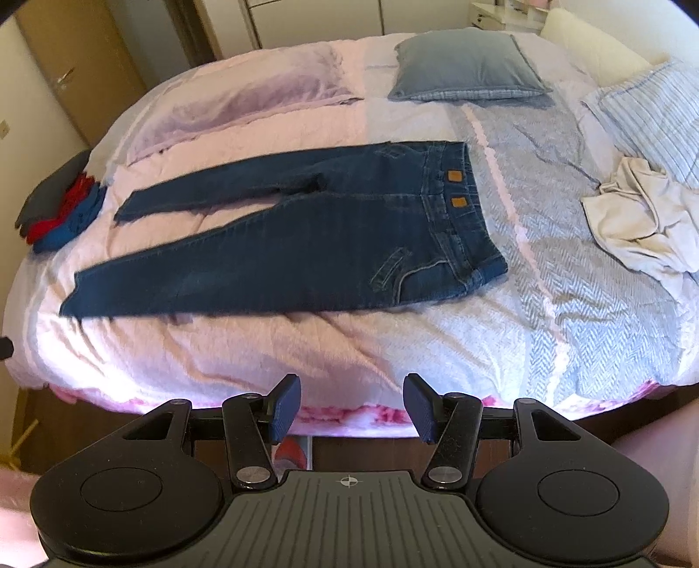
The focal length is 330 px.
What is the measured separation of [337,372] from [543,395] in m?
0.331

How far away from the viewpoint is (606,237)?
1.480 ft

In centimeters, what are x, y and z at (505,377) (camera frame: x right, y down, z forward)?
(22.4, 10.7, 42.5)

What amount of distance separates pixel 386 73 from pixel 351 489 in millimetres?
1135

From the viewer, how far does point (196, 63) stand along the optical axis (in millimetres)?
2189

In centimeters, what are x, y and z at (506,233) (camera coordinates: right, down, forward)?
(26.6, -11.9, 49.9)

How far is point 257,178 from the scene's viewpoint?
2.134 ft

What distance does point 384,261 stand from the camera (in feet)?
1.599

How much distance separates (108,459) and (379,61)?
1.271m

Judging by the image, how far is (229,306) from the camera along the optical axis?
1.576 feet

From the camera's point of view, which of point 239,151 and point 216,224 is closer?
point 216,224

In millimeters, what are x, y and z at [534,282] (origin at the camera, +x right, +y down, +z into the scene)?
(281, -32, 440)

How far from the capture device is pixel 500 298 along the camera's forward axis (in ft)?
1.425

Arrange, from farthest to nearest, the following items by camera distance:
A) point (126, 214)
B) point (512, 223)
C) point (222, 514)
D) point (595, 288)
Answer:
point (126, 214) > point (512, 223) > point (595, 288) > point (222, 514)

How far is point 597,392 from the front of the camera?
1.351 feet

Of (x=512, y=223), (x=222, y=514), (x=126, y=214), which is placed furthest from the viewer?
(x=126, y=214)

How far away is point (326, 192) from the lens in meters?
0.558

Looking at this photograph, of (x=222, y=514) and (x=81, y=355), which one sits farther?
(x=81, y=355)

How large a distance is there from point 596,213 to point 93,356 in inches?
41.03

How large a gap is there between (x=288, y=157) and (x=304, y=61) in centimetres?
43.8

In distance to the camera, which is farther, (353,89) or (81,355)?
(353,89)

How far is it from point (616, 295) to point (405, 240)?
358mm

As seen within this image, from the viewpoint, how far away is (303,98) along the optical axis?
2.661ft
